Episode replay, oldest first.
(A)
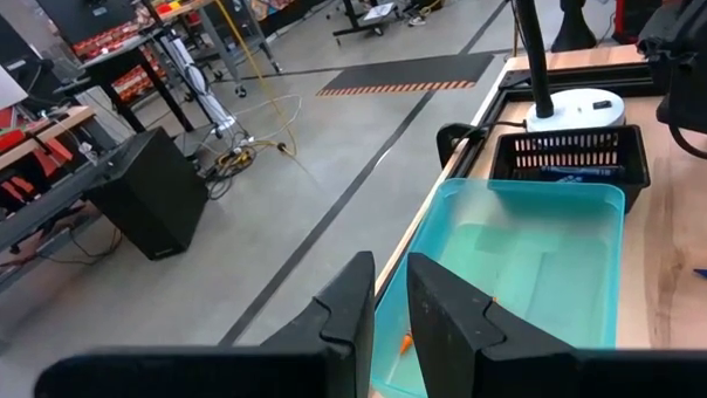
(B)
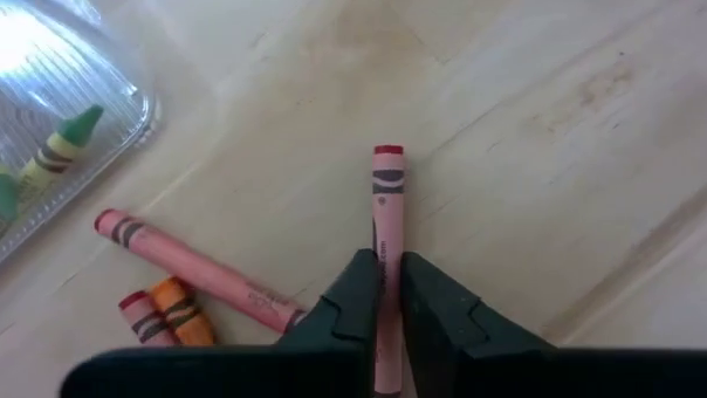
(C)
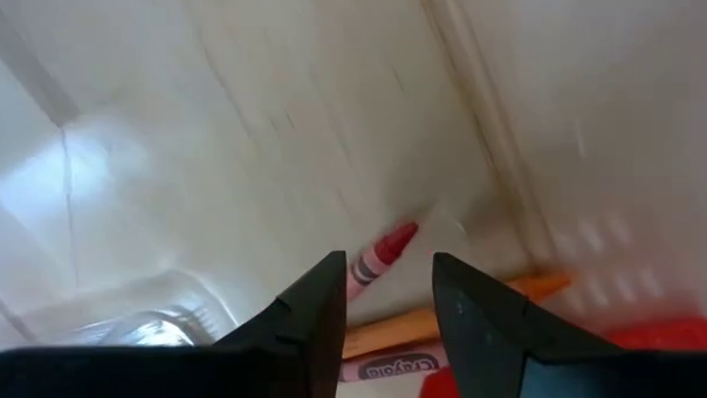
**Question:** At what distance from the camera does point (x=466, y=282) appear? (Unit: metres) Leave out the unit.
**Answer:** 0.08

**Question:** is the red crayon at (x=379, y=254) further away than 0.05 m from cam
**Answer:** Yes

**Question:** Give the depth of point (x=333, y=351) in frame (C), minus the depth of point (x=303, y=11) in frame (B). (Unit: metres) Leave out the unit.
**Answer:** -0.03

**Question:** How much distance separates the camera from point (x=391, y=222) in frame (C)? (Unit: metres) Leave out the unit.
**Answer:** 0.11

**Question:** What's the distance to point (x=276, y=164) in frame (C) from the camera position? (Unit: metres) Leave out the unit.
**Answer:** 0.11

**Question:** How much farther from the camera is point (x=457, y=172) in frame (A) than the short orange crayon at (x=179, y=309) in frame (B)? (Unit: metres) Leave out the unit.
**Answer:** 0.43

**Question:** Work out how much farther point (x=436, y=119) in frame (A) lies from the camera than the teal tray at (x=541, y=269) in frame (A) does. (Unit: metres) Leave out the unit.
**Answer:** 1.99

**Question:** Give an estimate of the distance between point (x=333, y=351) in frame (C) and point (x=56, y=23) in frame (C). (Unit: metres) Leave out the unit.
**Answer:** 0.12

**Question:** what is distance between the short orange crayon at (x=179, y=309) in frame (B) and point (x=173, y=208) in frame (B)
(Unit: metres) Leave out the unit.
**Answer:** 0.03

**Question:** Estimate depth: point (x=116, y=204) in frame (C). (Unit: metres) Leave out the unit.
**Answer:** 0.13

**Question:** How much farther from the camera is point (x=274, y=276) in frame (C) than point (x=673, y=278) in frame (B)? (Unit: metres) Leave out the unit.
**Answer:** 0.03

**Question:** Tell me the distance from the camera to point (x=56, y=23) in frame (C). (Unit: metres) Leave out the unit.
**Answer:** 0.11

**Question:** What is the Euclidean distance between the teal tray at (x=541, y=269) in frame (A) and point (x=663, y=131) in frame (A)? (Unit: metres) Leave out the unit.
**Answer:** 0.27

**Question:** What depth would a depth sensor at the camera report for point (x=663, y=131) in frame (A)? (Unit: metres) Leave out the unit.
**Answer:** 0.48

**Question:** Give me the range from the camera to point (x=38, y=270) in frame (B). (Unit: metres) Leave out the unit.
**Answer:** 0.12

